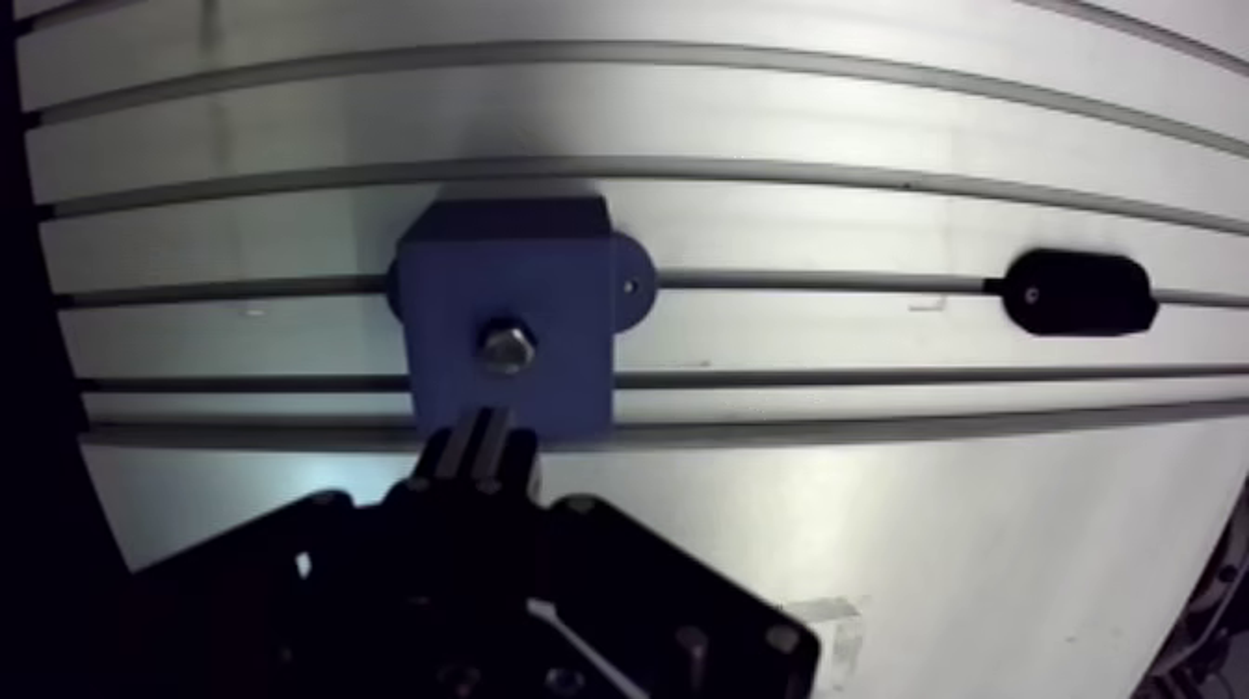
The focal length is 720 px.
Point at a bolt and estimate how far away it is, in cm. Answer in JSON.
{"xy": [504, 346], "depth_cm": 24.3}
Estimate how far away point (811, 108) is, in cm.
28.6
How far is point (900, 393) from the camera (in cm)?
34.8
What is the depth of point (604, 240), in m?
0.24
